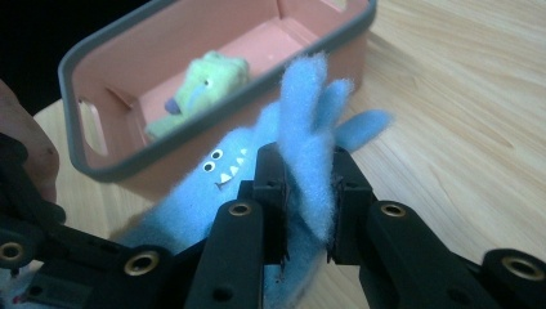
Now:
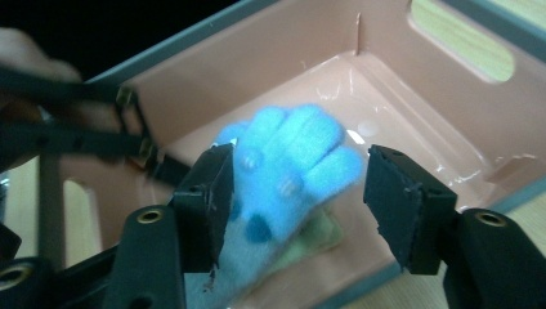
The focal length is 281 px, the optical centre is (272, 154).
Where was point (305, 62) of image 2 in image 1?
[244, 26]
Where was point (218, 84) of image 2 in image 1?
[181, 42]
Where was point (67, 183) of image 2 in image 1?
[80, 102]
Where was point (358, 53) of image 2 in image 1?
[281, 18]
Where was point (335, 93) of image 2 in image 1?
[265, 45]
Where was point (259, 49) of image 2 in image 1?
[207, 16]
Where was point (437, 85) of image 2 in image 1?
[323, 25]
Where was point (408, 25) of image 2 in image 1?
out of view
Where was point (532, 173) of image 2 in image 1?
[364, 57]
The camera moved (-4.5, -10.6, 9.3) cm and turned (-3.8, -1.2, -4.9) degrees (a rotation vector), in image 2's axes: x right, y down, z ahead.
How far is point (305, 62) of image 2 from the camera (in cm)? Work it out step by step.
Same point in image 1: (244, 26)
Lens distortion: small
Without the rotation = (244, 26) rotated by (3.8, 1.2, 4.9) degrees = (261, 1)
Disparity in y = 1 - 62 = -61 px
Pixels from centre = 1 - 154 = -153 px
Depth = (focal length · move down - pixels from centre · move ahead) / disparity = (281 · (-10.6) - (-153) · 9.3) / (-61) = (-2978.6 - (-1422.9)) / (-61) = -1555.7 / (-61) = 25.5 cm
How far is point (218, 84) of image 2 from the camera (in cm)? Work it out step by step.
Same point in image 1: (181, 42)
Lens distortion: small
Without the rotation = (181, 42) rotated by (3.8, 1.2, 4.9) degrees = (196, 13)
Disparity in y = 13 - 84 = -71 px
Pixels from centre = 13 - 154 = -141 px
Depth = (focal length · move down - pixels from centre · move ahead) / disparity = (281 · (-10.6) - (-141) · 9.3) / (-71) = (-2978.6 - (-1311.3)) / (-71) = -1667.3 / (-71) = 23.5 cm
